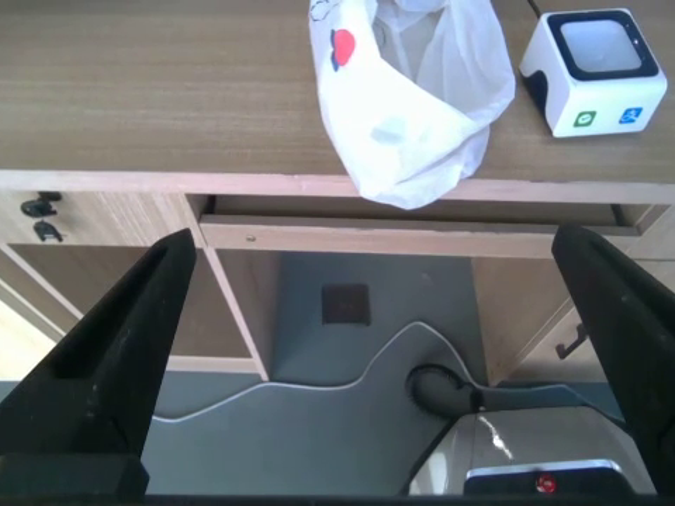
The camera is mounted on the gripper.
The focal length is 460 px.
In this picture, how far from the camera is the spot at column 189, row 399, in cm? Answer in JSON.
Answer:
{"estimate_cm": 100.7}
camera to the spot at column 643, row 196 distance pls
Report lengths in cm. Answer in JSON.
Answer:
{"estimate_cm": 44.5}
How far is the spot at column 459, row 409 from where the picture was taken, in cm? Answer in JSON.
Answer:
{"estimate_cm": 101.8}
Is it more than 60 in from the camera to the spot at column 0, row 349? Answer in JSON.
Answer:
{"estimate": false}
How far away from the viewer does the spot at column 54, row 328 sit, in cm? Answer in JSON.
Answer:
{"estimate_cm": 76.2}
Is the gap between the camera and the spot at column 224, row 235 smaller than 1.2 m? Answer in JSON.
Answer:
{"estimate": true}
